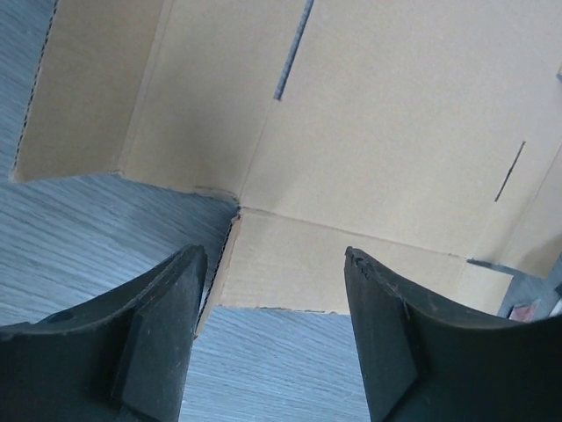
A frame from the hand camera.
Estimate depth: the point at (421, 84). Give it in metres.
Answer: 0.230 m
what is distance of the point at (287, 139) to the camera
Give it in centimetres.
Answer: 19.4 cm
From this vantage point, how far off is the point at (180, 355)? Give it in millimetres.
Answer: 115 mm
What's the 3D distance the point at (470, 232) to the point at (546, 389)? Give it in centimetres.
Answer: 31.2 cm
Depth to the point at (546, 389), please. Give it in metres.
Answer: 0.044 m
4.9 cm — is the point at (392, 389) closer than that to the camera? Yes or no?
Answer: no
